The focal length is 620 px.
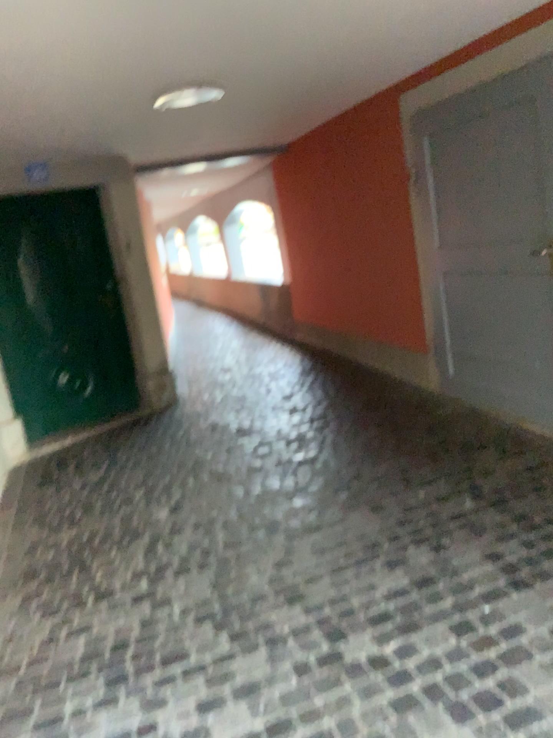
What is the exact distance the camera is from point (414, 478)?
322 cm

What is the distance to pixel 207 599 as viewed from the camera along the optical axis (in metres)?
2.46

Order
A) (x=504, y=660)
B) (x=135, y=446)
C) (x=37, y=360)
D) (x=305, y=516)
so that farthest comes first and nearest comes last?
1. (x=37, y=360)
2. (x=135, y=446)
3. (x=305, y=516)
4. (x=504, y=660)

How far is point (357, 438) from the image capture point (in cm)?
391

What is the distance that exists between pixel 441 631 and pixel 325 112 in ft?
11.9

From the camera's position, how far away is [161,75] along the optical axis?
109 inches

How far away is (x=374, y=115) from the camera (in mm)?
4348

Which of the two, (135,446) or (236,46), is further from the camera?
(135,446)

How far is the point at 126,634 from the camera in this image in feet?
7.60

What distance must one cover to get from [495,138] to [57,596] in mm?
3066

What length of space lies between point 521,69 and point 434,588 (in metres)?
2.43

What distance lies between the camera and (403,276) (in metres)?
4.48

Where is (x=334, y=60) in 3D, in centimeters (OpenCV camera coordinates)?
(30, -153, 316)

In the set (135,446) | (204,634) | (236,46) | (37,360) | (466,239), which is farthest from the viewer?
(37,360)

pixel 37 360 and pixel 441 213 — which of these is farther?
pixel 37 360

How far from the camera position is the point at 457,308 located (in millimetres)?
3939

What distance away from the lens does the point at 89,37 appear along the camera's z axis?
2.25 metres

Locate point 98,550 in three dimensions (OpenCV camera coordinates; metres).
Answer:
(-0.85, 0.91, 3.00)

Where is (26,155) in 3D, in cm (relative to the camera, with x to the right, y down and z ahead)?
(-151, -124, 376)

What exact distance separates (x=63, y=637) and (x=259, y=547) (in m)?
0.87

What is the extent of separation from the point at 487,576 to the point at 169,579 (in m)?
1.28

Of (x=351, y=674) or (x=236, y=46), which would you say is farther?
(x=236, y=46)

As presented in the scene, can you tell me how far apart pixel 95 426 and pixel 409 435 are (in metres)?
2.50
